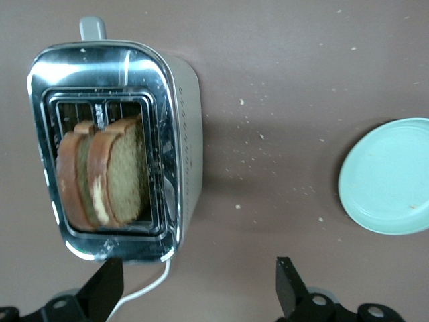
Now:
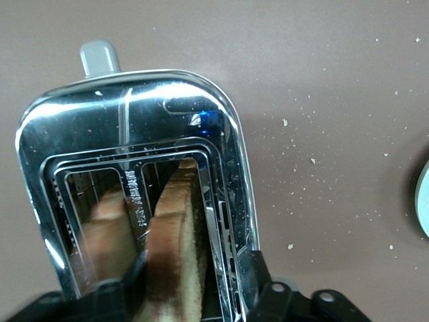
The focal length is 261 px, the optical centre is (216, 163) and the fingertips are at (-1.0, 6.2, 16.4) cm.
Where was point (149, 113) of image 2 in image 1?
[113, 67]
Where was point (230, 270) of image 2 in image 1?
[159, 185]
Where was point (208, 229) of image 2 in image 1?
[145, 154]
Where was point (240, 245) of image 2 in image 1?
[166, 166]
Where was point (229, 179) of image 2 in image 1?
[161, 119]
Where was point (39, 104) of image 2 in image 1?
[45, 53]
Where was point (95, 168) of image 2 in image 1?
[76, 100]
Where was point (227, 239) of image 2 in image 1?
[157, 160]
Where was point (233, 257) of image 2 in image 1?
[160, 174]
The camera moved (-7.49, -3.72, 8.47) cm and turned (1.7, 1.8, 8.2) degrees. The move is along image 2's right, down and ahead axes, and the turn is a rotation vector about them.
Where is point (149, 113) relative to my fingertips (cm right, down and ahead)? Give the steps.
In image 1: (113, 67)
Lens distortion: small
Corrected for the turn = (113, 67) rotated by (-1.7, -1.8, -8.2) degrees = (92, 91)
Parallax in x = 92 - 149 = -57 px
Pixels from centre = 92 - 216 = -124 px
Depth = (focal length * move right - pixels from centre * move ahead) / parallax = (261 * (-7.49) - (-124) * 8.47) / (-57) = (-1954.89 - (-1050.28)) / (-57) = -904.61 / (-57) = 15.9 cm
Right of the camera = (x - centre x) * depth / focal length = (149 - 216) * 15.9 / 261 = -4.1 cm
Down from the camera = (y - centre y) * depth / focal length = (113 - 163) * 15.9 / 261 = -3.0 cm
Offset = (right, down, depth) - fingertips = (-4.1, -3.0, 15.9) - (-1.0, 6.2, 16.4) = (-3.1, -9.2, -0.5) cm
Is that point where the fingertips would close? no
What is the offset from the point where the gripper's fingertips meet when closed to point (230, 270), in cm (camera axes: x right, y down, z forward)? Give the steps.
In image 1: (159, 185)
Lens distortion: small
Corrected for the turn = (159, 185) rotated by (-1.7, -1.8, -8.2) degrees = (154, 202)
Parallax in x = 154 - 230 = -76 px
Pixels from centre = 154 - 216 = -62 px
Depth = (focal length * move right - pixels from centre * move ahead) / parallax = (261 * (-7.49) - (-62) * 8.47) / (-76) = (-1954.89 - (-525.14)) / (-76) = -1429.75 / (-76) = 18.8 cm
Right of the camera = (x - centre x) * depth / focal length = (230 - 216) * 18.8 / 261 = 1.0 cm
Down from the camera = (y - centre y) * depth / focal length = (270 - 163) * 18.8 / 261 = 7.7 cm
Offset = (right, down, depth) - fingertips = (1.0, 7.7, 18.8) - (-1.0, 6.2, 16.4) = (2.0, 1.5, 2.4) cm
Is that point where the fingertips would close? no
